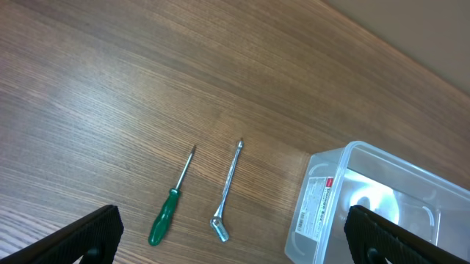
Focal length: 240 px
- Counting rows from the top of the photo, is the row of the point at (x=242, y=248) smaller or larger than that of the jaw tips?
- Larger
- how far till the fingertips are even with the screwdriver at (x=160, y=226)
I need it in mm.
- 150 millimetres
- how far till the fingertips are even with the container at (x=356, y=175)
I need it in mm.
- 261 millimetres
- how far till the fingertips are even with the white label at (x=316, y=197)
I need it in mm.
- 175 millimetres
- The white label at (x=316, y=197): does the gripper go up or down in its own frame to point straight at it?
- Down
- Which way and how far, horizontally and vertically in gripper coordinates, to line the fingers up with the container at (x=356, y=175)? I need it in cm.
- Right by 20.6 centimetres; down by 17.1 centimetres
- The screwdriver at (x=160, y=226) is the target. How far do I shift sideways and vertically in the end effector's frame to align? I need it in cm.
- Left by 9.6 centimetres; down by 17.1 centimetres
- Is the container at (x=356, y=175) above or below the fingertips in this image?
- Above
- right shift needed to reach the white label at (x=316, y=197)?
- Yes
